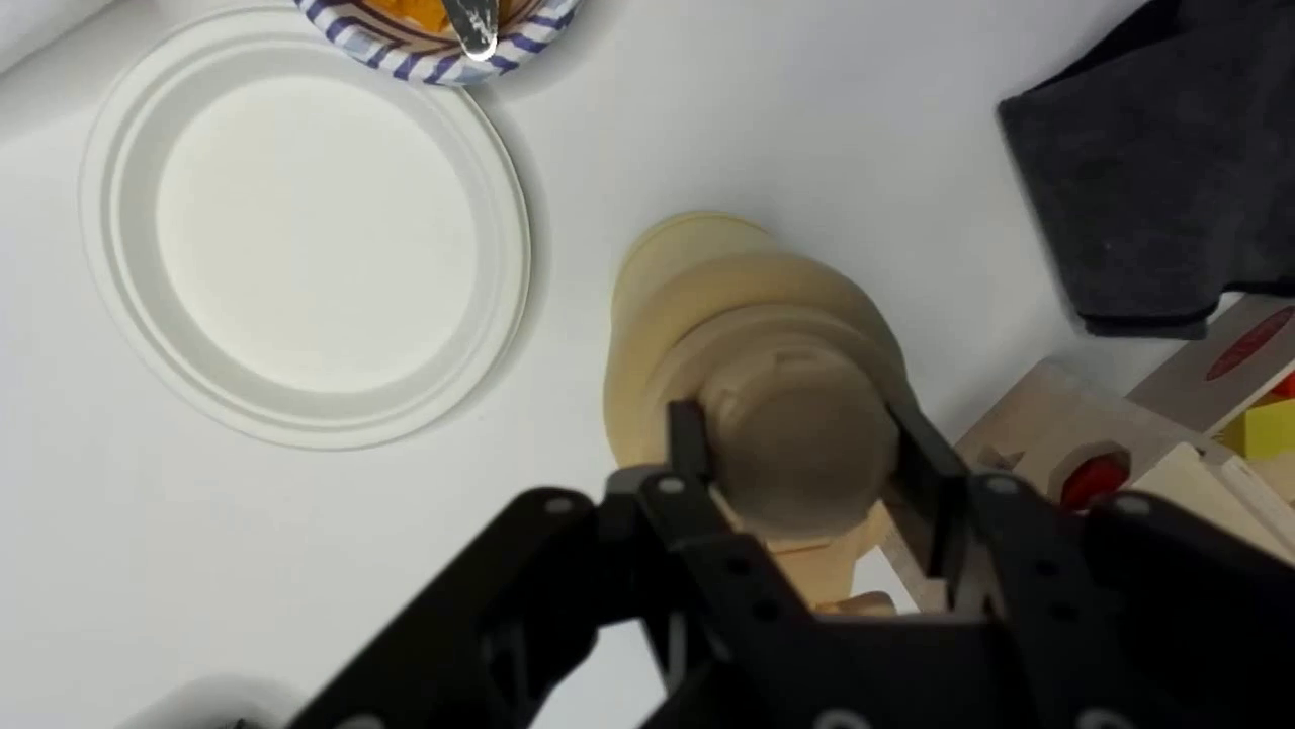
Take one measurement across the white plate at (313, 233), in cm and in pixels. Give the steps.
Real size ≈ 22.4 cm
Opposite edges: (90, 136), (512, 339)
Size in pixels = √((512 − 90)² + (339 − 136)²) = 468 px
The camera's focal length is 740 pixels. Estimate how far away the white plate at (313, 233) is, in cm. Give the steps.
Distance from the camera = focal length × real size ÷ size in pixels = 740 × 22.4 ÷ 468 = 35.4 cm
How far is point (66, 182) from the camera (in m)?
0.384
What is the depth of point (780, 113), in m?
0.377
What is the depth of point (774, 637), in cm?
8.3
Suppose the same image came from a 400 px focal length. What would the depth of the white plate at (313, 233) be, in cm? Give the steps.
Distance from the camera = focal length × real size ÷ size in pixels = 400 × 22.4 ÷ 468 = 19.1 cm
